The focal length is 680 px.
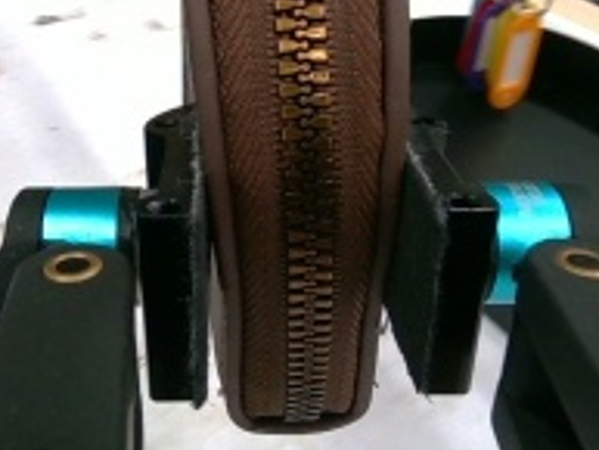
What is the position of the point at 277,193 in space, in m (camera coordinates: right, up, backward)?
(-0.003, 0.004, -0.090)

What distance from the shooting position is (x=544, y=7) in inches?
12.31

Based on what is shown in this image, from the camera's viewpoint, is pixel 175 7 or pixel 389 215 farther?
pixel 175 7

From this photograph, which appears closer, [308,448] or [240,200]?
[240,200]

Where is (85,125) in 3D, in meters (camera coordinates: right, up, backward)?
(-0.111, 0.051, -0.339)

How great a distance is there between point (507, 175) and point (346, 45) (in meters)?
0.25

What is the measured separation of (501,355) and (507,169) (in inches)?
4.36

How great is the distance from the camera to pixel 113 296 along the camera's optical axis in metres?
0.07

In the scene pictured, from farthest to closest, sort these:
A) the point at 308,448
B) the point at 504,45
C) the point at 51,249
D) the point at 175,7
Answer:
the point at 175,7 > the point at 504,45 > the point at 308,448 > the point at 51,249

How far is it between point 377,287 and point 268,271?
1.8 centimetres

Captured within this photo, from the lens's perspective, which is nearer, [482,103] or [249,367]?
[249,367]

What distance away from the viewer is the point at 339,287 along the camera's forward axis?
99mm

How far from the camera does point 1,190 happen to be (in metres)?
0.30

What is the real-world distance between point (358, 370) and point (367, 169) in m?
0.04

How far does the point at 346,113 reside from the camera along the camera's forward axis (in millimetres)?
88

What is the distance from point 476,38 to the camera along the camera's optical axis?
0.34m

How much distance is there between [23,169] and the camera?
312mm

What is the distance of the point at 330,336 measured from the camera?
10.3 centimetres

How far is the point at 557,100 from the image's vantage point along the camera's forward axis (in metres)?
0.37

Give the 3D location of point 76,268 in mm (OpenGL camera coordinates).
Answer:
(-25, -5, -74)

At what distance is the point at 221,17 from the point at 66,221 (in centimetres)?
3.3

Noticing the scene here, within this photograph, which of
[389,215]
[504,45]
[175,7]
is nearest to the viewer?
[389,215]
